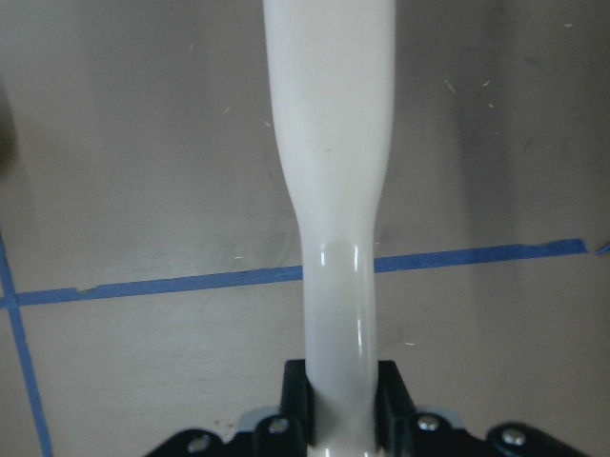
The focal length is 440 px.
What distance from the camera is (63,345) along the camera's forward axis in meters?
0.329

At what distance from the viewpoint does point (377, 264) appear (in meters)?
0.291

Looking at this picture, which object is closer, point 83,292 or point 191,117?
point 191,117

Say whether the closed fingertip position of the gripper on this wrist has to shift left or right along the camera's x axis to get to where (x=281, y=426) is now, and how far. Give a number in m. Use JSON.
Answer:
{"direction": "left", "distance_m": 0.019}

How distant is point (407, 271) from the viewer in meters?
0.289

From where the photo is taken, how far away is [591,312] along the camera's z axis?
0.280 metres

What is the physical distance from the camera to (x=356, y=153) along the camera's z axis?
0.132 meters

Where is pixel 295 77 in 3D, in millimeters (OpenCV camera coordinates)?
(-3, -45, 130)

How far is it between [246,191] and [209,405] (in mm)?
159

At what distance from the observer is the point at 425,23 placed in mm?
264

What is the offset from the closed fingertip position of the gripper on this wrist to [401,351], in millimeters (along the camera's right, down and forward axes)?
(52, 24, 138)

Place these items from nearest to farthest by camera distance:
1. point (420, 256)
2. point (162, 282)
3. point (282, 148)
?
point (282, 148)
point (420, 256)
point (162, 282)

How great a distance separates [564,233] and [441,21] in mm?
150

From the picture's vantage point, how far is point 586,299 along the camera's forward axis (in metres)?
0.279

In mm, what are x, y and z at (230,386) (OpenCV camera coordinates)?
(-55, 112, 318)

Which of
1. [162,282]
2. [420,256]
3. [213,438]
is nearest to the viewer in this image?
[213,438]

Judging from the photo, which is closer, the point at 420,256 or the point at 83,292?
the point at 420,256

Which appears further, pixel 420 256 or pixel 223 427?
pixel 223 427

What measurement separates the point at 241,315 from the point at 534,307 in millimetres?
193

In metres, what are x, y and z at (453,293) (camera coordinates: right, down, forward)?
(0.096, 0.041, 0.288)

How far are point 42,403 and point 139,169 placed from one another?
7.92 inches

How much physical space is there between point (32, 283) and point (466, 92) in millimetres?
327

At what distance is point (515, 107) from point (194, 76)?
0.656ft

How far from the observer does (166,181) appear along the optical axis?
299 millimetres

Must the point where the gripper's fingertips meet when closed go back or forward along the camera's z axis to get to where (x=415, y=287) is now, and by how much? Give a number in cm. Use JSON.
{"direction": "forward", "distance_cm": 13.0}

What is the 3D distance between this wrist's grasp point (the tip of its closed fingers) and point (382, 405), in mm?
24

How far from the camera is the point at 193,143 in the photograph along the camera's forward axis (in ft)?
0.959
